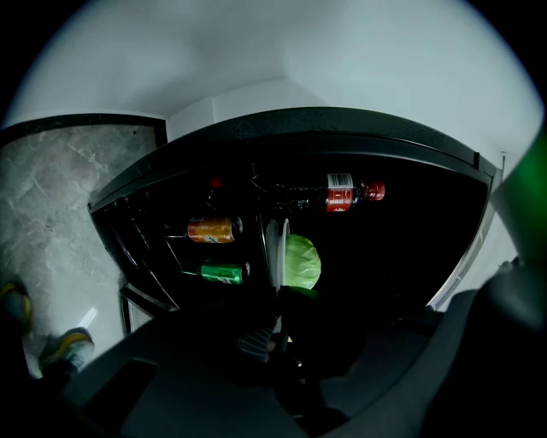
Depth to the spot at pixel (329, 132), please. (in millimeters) Somewhere near 63 mm.
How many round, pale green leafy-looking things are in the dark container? Just one
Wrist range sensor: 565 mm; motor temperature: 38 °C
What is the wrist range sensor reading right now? 565 mm
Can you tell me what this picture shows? A wide-angle view down into a dark container holding an orange can, a green can, a bottle with a red cap and a round pale green item, with a grey floor and someone's shoe off to the left.
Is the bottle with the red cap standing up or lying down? Lying down
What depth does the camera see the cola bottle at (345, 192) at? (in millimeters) I'd estimate 128 mm.
